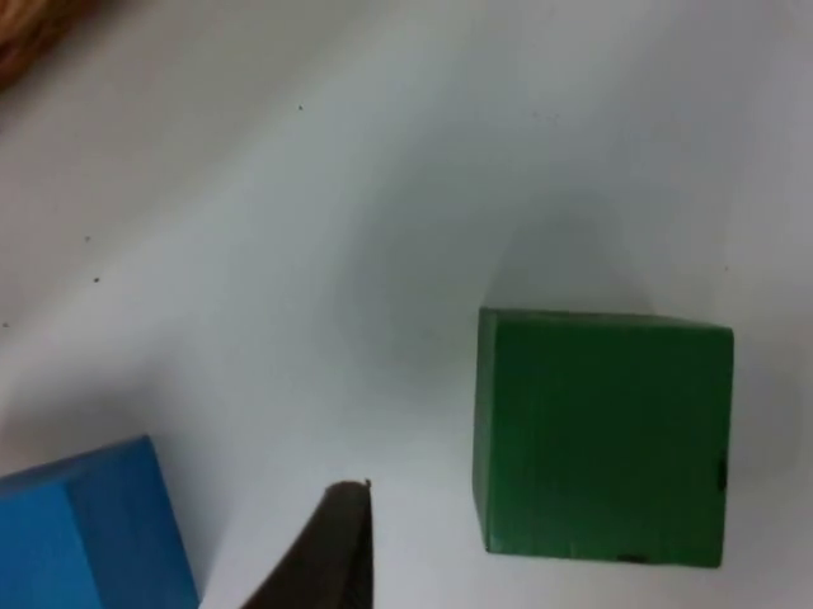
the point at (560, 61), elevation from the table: 0 cm
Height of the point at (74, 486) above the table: 4 cm
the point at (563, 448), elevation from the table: 5 cm
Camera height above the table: 21 cm
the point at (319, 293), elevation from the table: 0 cm
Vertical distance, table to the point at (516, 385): 5 cm
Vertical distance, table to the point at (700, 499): 5 cm
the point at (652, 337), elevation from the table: 5 cm
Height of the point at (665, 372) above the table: 5 cm
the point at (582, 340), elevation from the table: 5 cm
